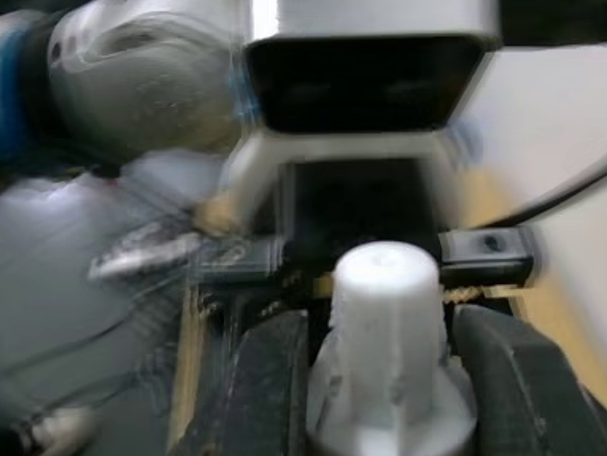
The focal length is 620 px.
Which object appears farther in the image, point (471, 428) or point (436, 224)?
point (436, 224)

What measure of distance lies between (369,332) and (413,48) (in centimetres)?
5.3

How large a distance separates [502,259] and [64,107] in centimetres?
17.4

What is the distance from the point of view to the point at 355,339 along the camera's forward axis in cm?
8.2

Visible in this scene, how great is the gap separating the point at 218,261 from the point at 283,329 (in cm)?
4.4

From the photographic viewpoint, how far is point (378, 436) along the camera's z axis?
8.1 cm

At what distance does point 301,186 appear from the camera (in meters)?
0.143

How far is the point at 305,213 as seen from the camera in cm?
13.7

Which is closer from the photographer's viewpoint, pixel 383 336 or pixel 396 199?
pixel 383 336

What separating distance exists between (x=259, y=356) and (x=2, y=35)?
21.9cm

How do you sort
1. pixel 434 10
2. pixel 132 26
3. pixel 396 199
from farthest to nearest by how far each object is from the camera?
pixel 132 26 > pixel 396 199 > pixel 434 10

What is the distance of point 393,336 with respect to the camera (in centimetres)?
7.9

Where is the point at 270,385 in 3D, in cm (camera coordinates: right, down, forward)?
(-0.4, 1.9, 7.6)

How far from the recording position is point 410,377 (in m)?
0.080

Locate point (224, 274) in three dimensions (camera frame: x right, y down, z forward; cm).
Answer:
(-1.6, 1.0, 12.8)

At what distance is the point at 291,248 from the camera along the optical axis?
13.0 centimetres

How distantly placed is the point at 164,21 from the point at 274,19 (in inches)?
4.61

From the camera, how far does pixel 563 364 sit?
2.93 inches

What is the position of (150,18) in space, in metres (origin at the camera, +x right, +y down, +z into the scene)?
(-0.050, -0.068, 0.210)

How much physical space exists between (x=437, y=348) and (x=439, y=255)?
0.047 metres

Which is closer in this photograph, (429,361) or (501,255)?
(429,361)

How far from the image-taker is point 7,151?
25.0 cm

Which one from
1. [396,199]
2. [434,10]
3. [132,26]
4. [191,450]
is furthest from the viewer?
[132,26]
